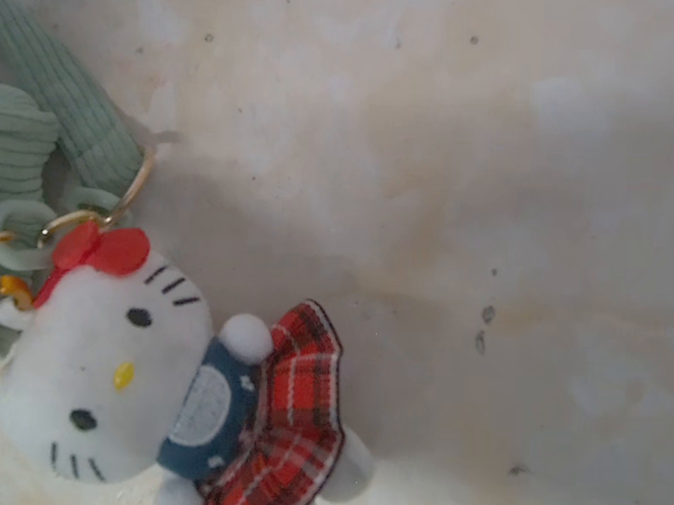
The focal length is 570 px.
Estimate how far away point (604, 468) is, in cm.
13.3
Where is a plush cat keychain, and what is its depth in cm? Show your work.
Position in the image: (121, 388)
Opposite edges: (40, 291), (349, 499)
Size in the image = √((349 − 40)² + (499 − 291)²) = 372 px
Actual size ≈ 9.1 cm
Depth = focal length × actual size / size in the image = 570 × 9.1 / 372 = 13.9 cm
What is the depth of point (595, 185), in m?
0.139
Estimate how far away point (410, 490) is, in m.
0.147
